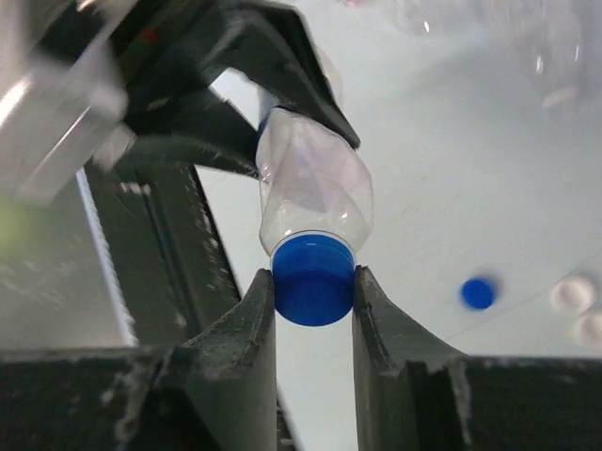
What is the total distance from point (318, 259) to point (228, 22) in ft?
0.271

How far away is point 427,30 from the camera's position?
1.397 feet

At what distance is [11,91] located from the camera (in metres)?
0.087

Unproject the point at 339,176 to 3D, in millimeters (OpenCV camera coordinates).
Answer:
(16, -21, 169)

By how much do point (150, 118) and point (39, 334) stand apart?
1.324ft

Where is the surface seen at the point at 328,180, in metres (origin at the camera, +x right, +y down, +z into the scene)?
(0.012, -0.018, 0.166)

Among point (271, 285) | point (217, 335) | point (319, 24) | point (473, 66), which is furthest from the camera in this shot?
point (319, 24)

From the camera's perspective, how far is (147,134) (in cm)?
15.9

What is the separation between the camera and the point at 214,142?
0.191 meters

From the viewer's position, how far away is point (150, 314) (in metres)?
0.435

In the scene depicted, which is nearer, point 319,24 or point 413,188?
point 413,188

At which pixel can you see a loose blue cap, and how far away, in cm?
(478, 293), 37.4 cm

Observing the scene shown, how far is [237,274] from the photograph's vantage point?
42.7 centimetres

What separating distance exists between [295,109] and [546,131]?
0.322m

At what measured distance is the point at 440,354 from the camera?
0.070m

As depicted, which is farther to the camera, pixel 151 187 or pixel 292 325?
pixel 151 187

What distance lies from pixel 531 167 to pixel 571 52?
0.109m

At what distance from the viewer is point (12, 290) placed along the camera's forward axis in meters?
0.470
